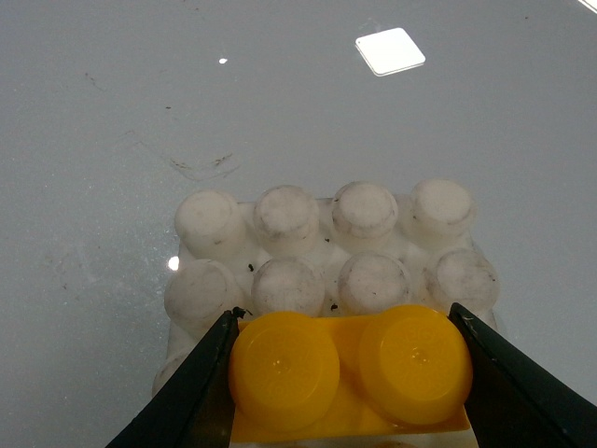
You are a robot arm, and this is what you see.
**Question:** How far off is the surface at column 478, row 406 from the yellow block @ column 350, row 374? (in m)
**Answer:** ~0.030 m

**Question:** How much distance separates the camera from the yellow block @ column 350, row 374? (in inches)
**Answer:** ~3.5 in

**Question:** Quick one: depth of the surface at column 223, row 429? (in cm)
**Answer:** ~8.5 cm

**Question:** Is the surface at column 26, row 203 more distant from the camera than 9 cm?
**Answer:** yes

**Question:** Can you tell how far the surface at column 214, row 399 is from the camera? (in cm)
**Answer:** ~7.8 cm

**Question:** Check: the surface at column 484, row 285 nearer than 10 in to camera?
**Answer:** yes

